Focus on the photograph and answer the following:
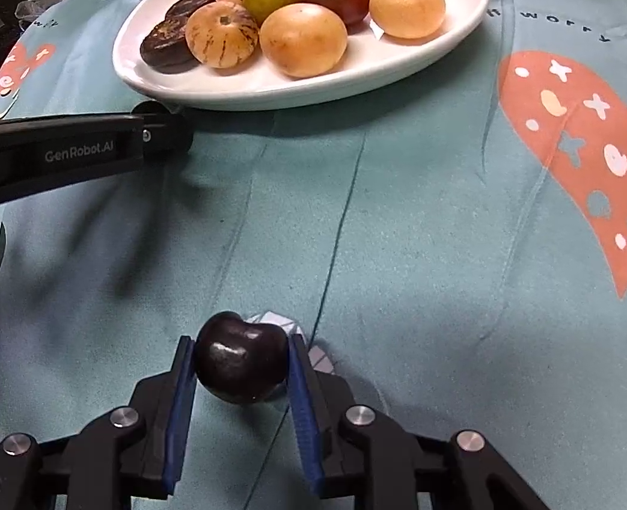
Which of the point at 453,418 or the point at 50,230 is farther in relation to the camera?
the point at 50,230

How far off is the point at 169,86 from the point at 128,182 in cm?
6.6

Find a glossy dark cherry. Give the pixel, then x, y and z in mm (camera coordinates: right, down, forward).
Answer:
(240, 362), at (-22, 33, 108)

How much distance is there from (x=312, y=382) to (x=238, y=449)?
0.053 metres

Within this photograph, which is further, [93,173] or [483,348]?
[483,348]

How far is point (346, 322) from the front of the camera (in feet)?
0.445

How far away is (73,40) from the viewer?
0.300m

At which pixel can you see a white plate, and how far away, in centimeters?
[279, 98], 14.6 centimeters

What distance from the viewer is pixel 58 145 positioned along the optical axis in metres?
0.079

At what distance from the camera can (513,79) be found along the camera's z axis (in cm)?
16.3

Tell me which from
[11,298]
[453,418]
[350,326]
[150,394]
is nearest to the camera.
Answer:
[150,394]

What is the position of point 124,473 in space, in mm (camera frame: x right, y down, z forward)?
(-36, 45, 58)

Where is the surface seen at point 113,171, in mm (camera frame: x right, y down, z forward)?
(-62, -27, 101)

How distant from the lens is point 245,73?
0.629 ft

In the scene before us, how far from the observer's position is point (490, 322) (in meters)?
0.125

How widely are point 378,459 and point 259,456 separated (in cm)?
6.9

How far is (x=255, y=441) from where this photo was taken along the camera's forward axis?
122mm

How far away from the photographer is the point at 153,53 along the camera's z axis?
0.617 feet

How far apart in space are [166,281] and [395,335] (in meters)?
0.101
